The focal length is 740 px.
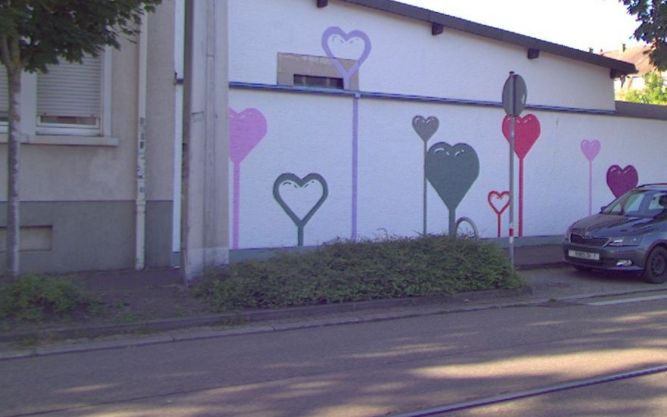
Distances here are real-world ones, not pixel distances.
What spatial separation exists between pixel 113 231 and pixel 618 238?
777 centimetres

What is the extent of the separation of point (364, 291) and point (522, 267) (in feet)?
14.0

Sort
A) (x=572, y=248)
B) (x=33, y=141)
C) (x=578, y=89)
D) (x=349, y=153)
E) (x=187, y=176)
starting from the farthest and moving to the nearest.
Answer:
(x=578, y=89), (x=349, y=153), (x=572, y=248), (x=33, y=141), (x=187, y=176)

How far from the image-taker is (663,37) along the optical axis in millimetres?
15085

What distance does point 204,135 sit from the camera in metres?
9.62

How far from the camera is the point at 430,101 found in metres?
14.0

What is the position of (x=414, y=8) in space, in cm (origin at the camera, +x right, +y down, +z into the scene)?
(155, -363, 1385)

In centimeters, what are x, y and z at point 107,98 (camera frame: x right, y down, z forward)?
(-337, -158, 1117)

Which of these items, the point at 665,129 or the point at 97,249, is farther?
the point at 665,129

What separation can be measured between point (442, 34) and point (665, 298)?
22.9ft

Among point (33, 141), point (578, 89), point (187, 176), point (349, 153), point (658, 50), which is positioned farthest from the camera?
point (578, 89)

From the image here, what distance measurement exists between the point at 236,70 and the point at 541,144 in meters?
6.71

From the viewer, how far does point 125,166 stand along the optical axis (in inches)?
448

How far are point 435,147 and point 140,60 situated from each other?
570 cm

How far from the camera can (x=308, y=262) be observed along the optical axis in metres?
9.56

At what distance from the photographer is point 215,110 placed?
379 inches

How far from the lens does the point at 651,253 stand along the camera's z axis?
1168 cm

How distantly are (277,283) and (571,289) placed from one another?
440 centimetres

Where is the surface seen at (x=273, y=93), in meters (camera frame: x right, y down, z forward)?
(-1.01, -1.85, 12.45)

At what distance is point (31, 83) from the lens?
1078 cm

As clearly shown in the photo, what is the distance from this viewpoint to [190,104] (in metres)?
9.45

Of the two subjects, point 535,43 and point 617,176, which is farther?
point 617,176

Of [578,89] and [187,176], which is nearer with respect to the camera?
[187,176]
